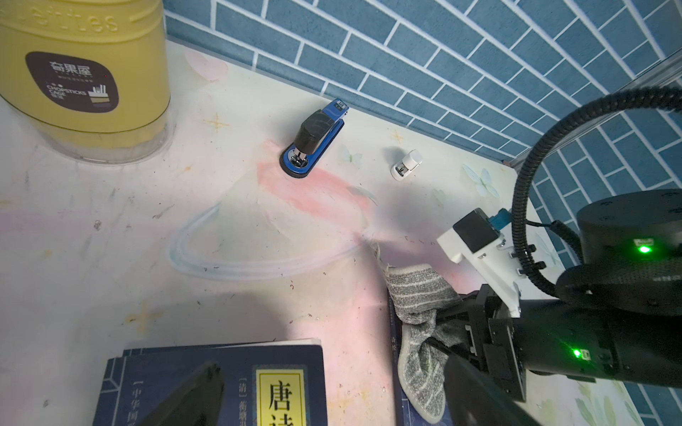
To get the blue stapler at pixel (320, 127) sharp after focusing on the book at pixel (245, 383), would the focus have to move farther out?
Yes.
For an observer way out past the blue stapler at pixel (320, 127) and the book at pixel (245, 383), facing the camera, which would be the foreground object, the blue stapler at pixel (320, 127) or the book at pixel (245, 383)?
The blue stapler.
